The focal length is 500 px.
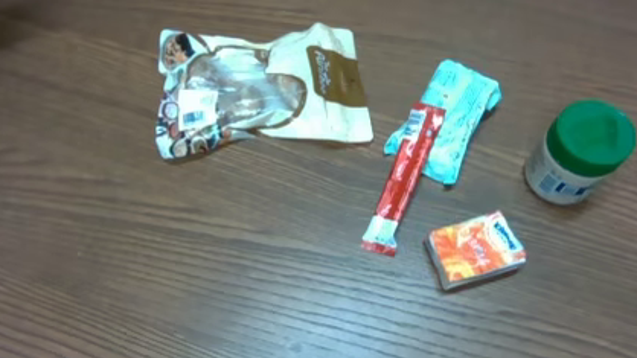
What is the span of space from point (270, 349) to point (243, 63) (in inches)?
12.07

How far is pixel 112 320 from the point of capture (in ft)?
1.456

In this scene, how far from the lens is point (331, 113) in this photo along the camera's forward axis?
51.6 cm

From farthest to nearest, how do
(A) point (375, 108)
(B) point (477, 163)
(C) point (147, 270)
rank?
(A) point (375, 108) → (B) point (477, 163) → (C) point (147, 270)

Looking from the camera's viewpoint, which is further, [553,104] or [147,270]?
[553,104]

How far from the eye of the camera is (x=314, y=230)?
47.5 centimetres

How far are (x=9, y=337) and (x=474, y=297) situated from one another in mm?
425

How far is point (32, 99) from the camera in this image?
56.4 centimetres

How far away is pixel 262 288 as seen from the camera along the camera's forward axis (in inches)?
17.76

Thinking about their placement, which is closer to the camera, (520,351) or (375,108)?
(520,351)

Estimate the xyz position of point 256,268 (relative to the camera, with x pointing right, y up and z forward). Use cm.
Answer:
(-5.8, -8.5, 46.0)

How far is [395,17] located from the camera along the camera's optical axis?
599mm

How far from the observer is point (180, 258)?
46.8 centimetres

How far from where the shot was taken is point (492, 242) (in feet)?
1.450

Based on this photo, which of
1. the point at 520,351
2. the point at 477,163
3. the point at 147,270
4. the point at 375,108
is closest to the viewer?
the point at 520,351

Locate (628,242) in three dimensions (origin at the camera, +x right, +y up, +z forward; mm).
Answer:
(291, -60, 458)

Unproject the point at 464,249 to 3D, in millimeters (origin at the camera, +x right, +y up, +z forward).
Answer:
(130, -63, 440)

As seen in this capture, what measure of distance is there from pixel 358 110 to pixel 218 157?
156 millimetres

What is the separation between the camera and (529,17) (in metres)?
0.591

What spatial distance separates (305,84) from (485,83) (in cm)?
18.4

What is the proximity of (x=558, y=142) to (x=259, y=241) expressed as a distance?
281mm

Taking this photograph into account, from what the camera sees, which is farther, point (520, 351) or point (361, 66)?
point (361, 66)

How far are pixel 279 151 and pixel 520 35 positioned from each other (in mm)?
311
